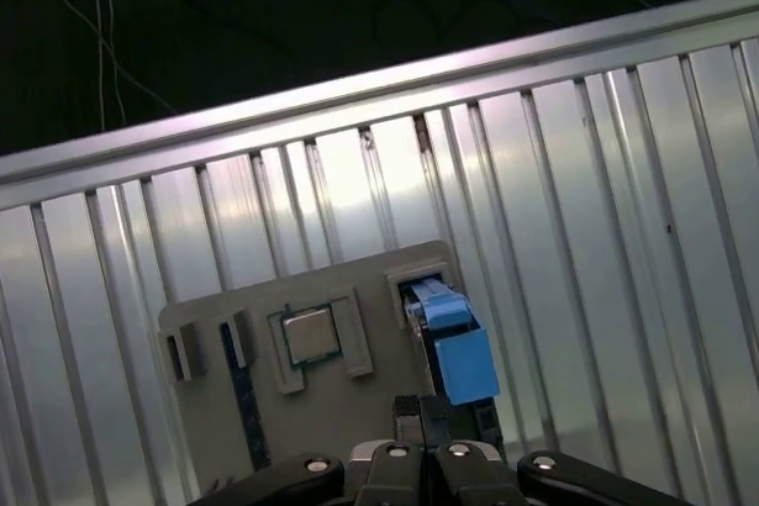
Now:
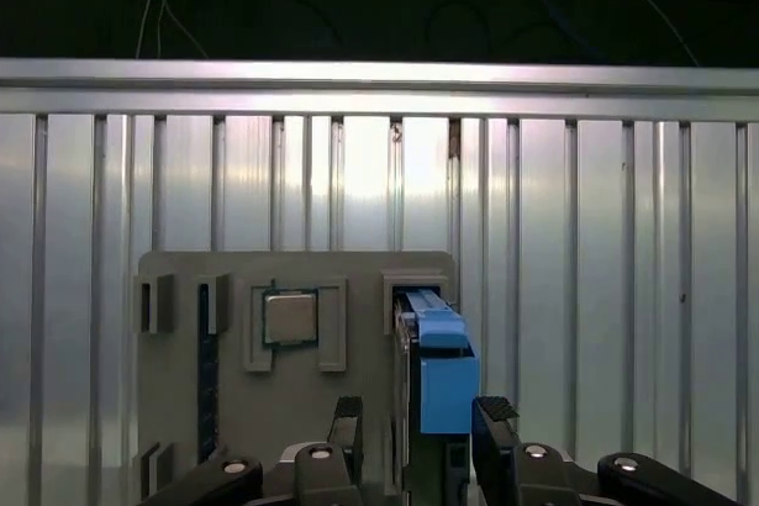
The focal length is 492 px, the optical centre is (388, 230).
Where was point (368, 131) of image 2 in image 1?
[340, 145]
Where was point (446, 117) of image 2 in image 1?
[409, 116]
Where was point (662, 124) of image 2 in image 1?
[610, 73]
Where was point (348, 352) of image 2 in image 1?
[372, 353]
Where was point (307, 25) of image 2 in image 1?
[259, 53]
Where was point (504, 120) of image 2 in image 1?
[463, 105]
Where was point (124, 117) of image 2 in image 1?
[111, 188]
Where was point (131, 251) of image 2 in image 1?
[149, 309]
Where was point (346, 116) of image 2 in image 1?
[317, 137]
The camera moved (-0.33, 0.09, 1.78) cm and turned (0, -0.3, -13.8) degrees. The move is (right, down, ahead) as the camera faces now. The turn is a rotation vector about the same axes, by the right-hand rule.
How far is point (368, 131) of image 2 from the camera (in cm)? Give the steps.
Same point in image 1: (340, 145)
Lens distortion: small
Corrected for the turn = (340, 145) rotated by (0, 0.3, 13.8) degrees = (364, 136)
Parallax in y = 136 − 131 = 5 px, too small to triangulate
Depth ≈ 33.4 cm
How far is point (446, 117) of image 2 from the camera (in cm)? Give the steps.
Same point in image 1: (409, 116)
Lens distortion: small
Corrected for the turn = (409, 116) rotated by (0, 0.3, 13.8) degrees = (438, 125)
Parallax in x = 438 − 446 = -8 px, too small to triangulate
Depth ≈ 33.5 cm
